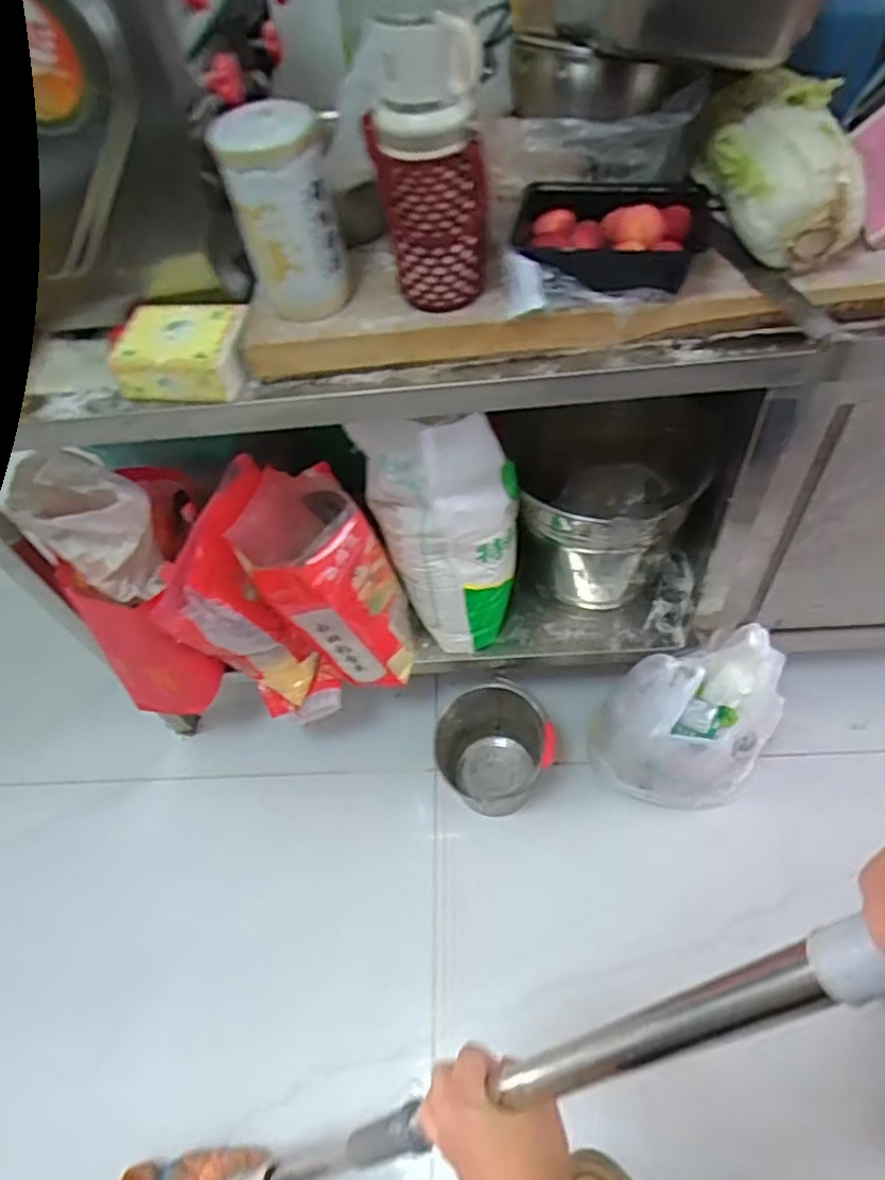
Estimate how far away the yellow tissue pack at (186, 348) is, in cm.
71.0
